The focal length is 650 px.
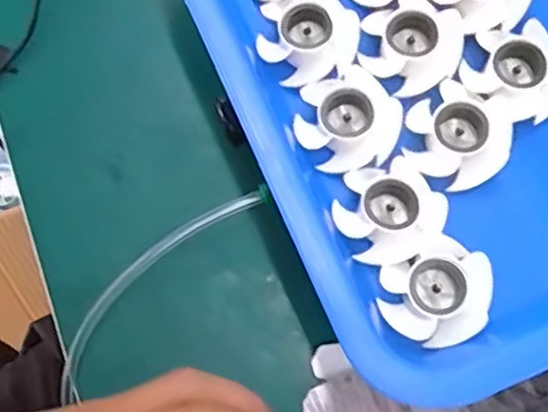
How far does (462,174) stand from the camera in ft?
0.897

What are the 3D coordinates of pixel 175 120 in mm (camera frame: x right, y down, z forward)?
(-54, -46, 363)

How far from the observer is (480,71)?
0.291 metres

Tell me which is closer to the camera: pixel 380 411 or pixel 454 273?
pixel 454 273

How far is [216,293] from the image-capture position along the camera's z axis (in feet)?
1.114

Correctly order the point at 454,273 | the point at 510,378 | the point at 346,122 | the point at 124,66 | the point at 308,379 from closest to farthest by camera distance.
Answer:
1. the point at 510,378
2. the point at 454,273
3. the point at 346,122
4. the point at 308,379
5. the point at 124,66

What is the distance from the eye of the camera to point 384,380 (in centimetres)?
23.4

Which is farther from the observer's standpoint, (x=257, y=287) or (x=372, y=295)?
(x=257, y=287)

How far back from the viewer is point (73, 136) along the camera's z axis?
0.372 metres

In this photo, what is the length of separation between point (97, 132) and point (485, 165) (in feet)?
0.701

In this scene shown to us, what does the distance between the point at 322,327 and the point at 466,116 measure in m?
0.124

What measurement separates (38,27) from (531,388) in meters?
0.334

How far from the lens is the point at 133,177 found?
35.7 centimetres

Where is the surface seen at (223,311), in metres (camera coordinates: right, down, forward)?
(-0.027, 0.056, 0.337)

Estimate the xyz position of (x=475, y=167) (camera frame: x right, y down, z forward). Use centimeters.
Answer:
(8.3, -1.6, 27.0)

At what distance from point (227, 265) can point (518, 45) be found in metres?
0.173

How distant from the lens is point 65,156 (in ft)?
1.204

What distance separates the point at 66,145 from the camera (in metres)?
0.370

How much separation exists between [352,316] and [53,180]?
0.201 m

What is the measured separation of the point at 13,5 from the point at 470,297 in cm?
34.4

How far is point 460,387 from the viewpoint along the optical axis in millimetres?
232

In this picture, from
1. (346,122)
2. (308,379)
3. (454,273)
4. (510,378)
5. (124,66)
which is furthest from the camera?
(124,66)
